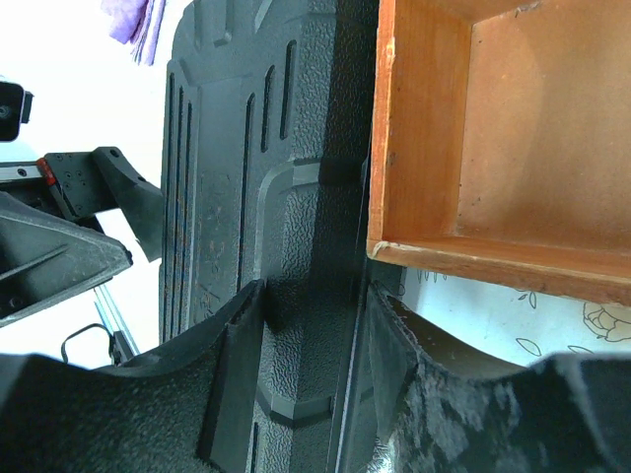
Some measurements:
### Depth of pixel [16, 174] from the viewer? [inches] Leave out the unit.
9.8

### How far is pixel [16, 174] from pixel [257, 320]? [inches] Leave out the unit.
9.6

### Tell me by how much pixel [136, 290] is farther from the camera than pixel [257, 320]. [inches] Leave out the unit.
16.8

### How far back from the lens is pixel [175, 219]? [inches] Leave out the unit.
8.2

